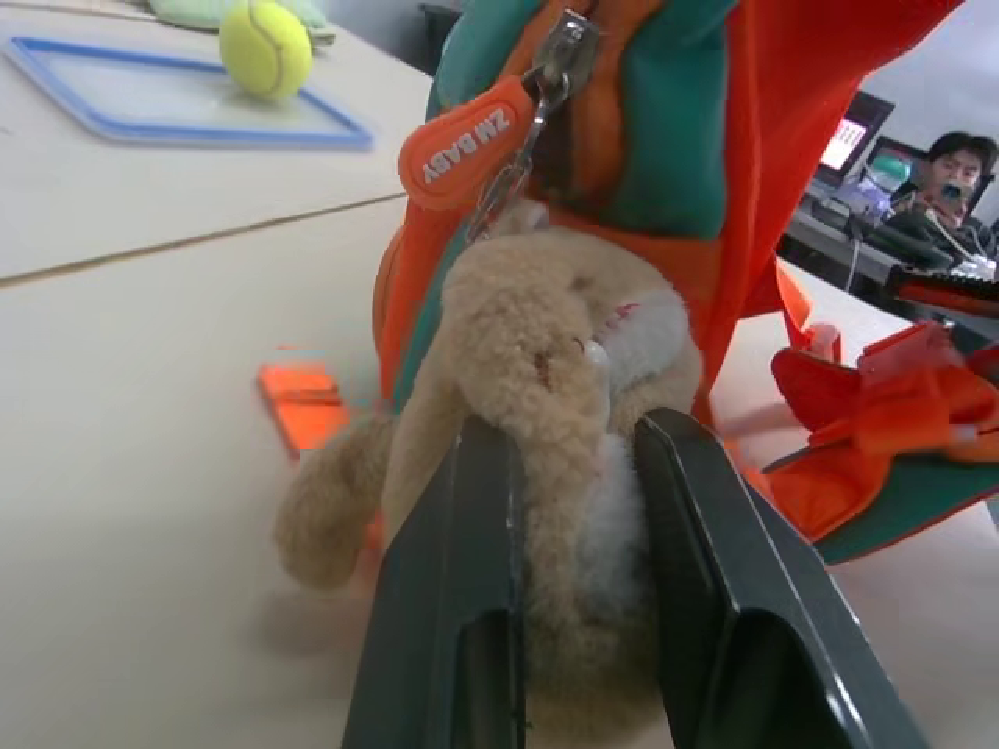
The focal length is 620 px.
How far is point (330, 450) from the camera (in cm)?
12.5
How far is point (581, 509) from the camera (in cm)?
7.6
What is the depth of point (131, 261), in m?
0.227
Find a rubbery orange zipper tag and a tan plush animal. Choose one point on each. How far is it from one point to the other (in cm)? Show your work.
Rubbery orange zipper tag: pixel (462, 147), depth ≈ 10.2 cm
Tan plush animal: pixel (564, 339), depth ≈ 8.6 cm
Offset across the image ≈ 3.6 cm
Depth offset = 10.2 - 8.6 = 1.6 cm
Total distance = √(offset across the image² + depth offset²) = √(3.6² + 1.6²) = 3.9 cm
